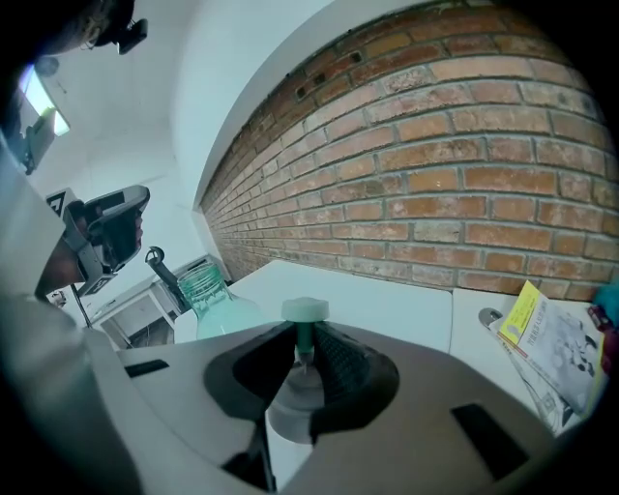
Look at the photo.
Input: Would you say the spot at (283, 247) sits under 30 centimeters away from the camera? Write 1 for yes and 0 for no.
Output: 0
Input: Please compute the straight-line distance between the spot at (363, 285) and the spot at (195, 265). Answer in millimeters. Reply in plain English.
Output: A string stretched from the spot at (363, 285) to the spot at (195, 265) would measure 1807 millimeters.
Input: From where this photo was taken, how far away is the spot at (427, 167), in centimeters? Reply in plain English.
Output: The depth of the spot at (427, 167) is 22.6 centimeters.
